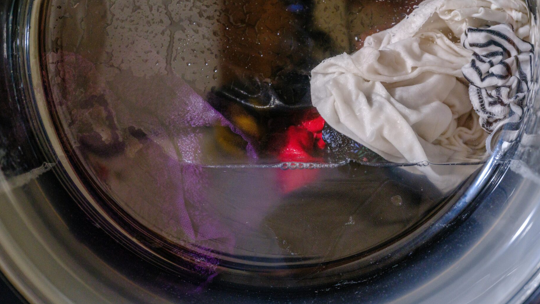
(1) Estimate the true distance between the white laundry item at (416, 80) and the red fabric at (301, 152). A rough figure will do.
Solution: 70 millimetres
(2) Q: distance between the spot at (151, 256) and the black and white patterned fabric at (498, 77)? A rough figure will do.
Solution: 187 millimetres
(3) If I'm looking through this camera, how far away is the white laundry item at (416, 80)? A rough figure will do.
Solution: 313 millimetres
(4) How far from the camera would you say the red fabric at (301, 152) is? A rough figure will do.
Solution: 324 millimetres
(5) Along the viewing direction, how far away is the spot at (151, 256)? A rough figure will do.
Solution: 295 millimetres
